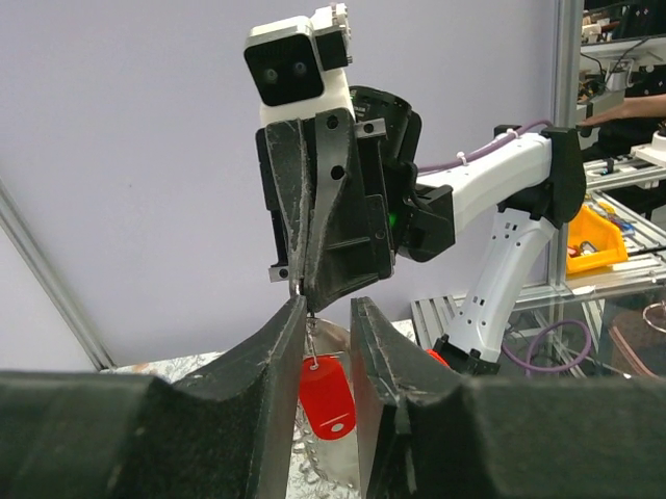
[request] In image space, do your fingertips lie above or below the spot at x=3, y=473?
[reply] In the picture, the fingertips are above the spot at x=3, y=473.
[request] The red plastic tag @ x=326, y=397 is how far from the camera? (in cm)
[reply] Estimated at 16.1 centimeters.
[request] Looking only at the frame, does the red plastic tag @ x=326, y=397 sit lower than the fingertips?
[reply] Yes.
